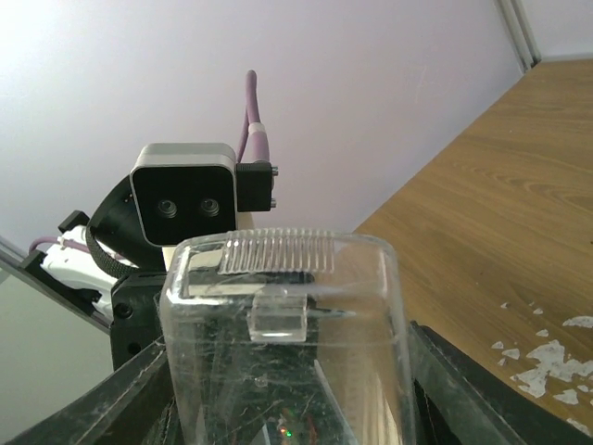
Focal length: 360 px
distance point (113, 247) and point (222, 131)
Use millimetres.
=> approximately 450 mm
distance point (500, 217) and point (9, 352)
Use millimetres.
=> approximately 931 mm
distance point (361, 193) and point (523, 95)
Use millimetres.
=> approximately 359 mm
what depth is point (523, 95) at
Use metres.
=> approximately 0.692 m
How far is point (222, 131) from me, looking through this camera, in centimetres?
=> approximately 64.9 cm
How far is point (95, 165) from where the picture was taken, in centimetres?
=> approximately 61.1 cm
